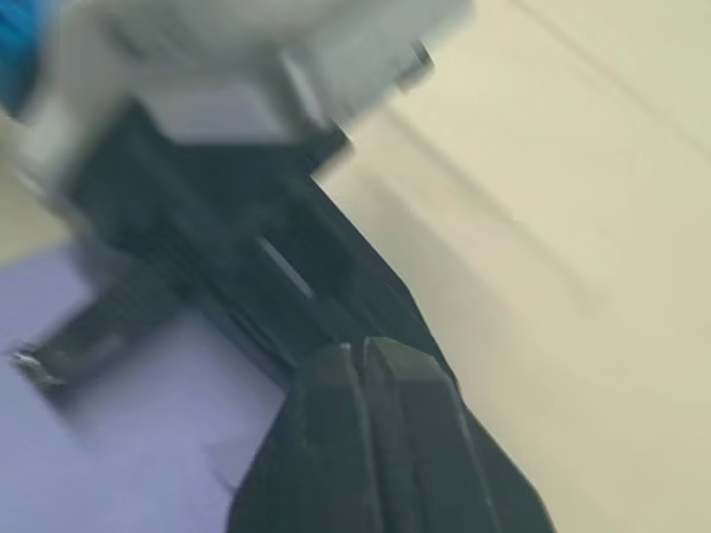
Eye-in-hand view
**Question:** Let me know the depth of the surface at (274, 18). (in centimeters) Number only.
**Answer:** 8.0

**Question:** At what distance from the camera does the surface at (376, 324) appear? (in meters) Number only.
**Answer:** 0.138

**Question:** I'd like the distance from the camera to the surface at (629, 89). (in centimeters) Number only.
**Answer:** 30.2

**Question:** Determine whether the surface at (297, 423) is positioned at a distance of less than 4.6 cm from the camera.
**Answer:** No.

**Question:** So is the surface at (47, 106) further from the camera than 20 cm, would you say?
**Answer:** No.

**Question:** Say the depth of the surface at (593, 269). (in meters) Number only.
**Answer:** 0.229

